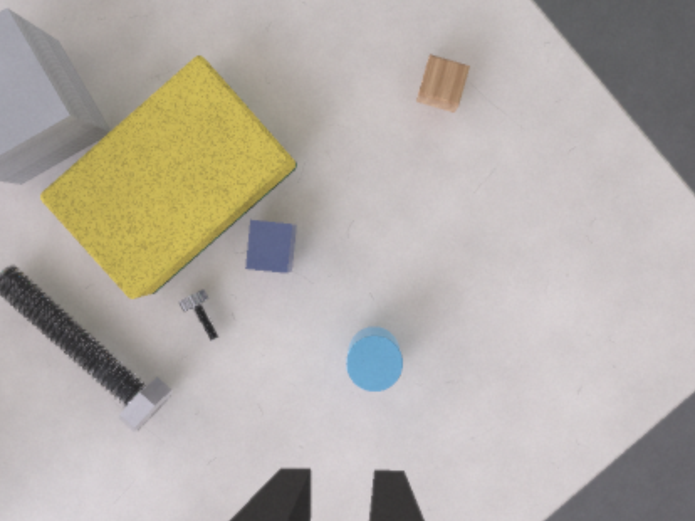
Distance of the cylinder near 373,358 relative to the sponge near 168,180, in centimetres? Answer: 13cm
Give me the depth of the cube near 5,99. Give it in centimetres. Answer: 33cm
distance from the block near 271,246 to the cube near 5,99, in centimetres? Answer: 13cm
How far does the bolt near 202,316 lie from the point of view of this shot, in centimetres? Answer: 37cm
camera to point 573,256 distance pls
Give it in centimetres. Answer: 37cm
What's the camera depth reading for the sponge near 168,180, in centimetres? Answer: 34cm
